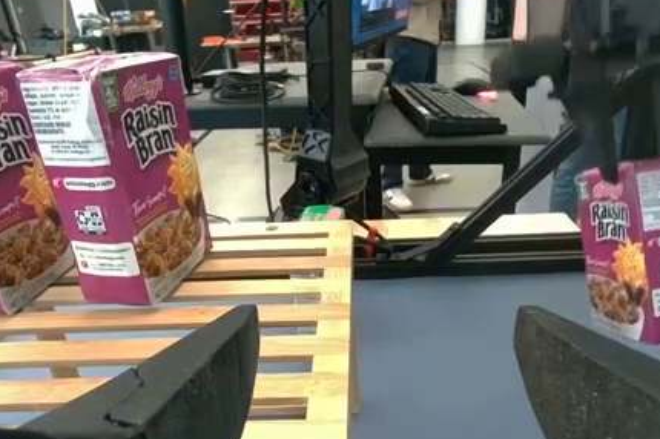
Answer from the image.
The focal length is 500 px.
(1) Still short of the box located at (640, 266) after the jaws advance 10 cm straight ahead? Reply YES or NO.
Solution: YES.
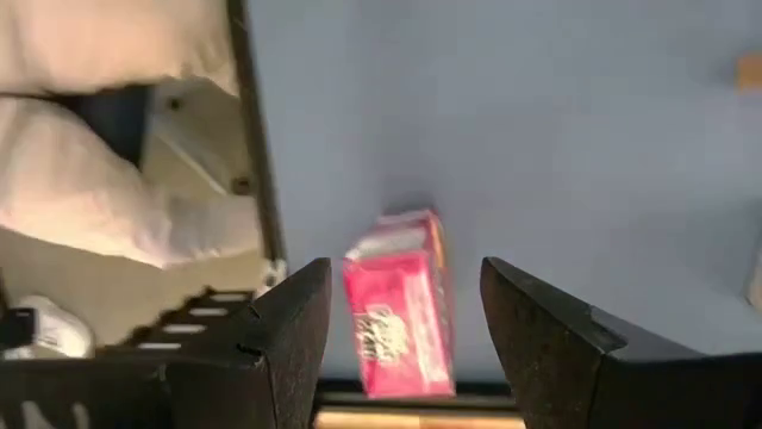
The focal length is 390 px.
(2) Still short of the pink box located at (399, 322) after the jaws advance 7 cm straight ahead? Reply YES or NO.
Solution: NO.
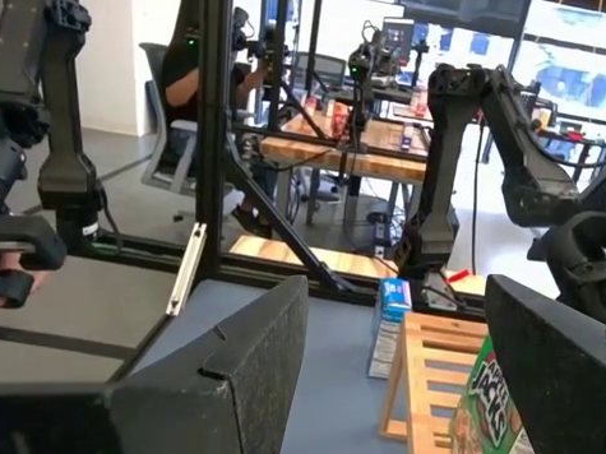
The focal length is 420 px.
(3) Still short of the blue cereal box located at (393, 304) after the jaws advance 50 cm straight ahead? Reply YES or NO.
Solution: NO.
